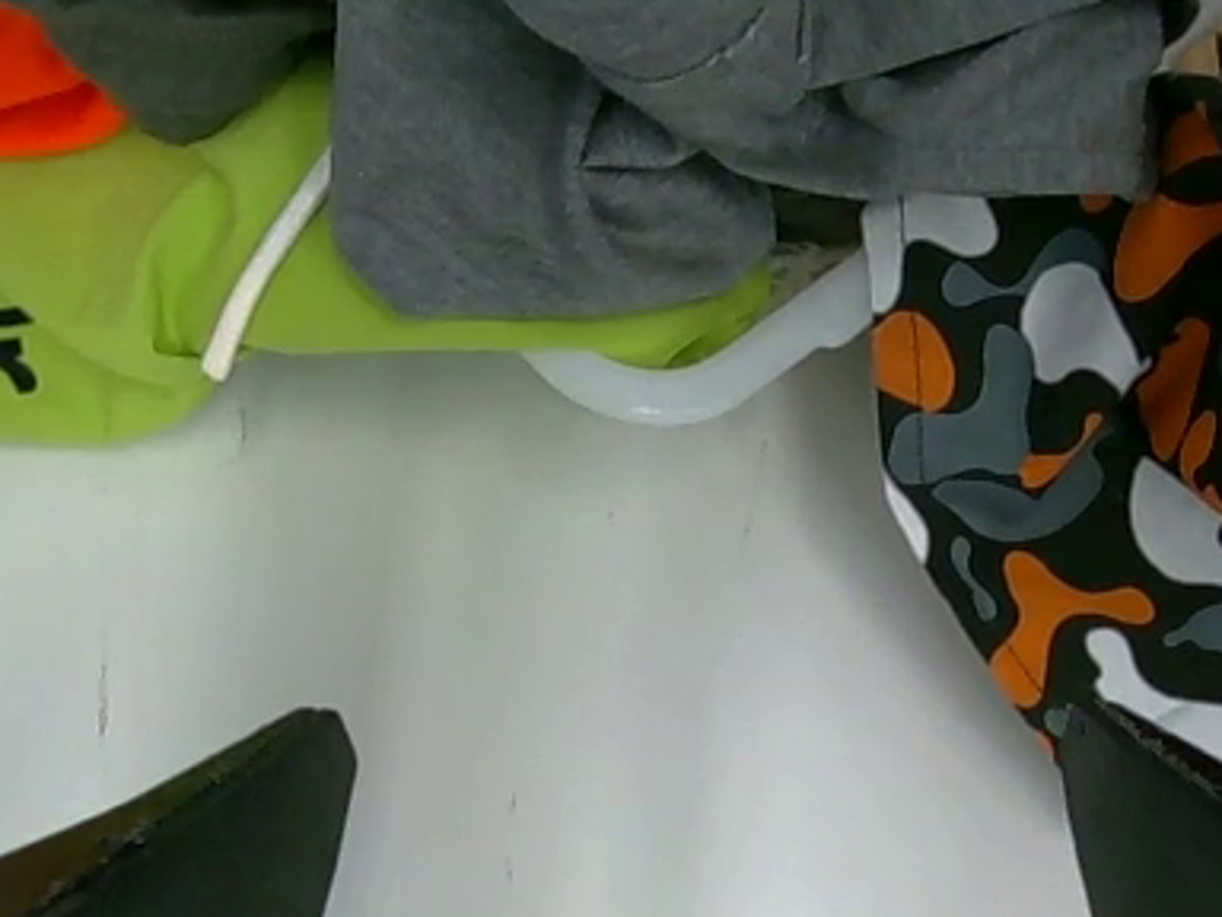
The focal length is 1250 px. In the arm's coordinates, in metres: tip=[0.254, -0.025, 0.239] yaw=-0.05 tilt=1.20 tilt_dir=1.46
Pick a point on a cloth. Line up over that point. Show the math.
Cloth: pixel (695, 1)
Going straight down, the gripper lands at: (602, 863)
Offset right in the picture ≈ 0.006 m
Offset up in the picture ≈ 0.143 m
Picture right, in the arm's axes = (cos(yaw), sin(yaw)) = (cos(-0.05), sin(-0.05)) = (0.999, -0.050)
Picture up, in the arm's axes = (-sin(yaw), cos(yaw)) = (0.050, 0.999)
Move = offset right * picture right + offset up * picture up = 0.006 * (0.999, -0.050) + 0.143 * (0.050, 0.999) = (0.013, 0.143) m
Goal = tip + move = (0.254, -0.025) + (0.013, 0.143) = (0.267, 0.118) m
Distance to move = sqrt(0.013^2 + 0.143^2) = 0.144 m
Lined up before the move (within 0.02 m)? 0.144 >= 0.02, so no
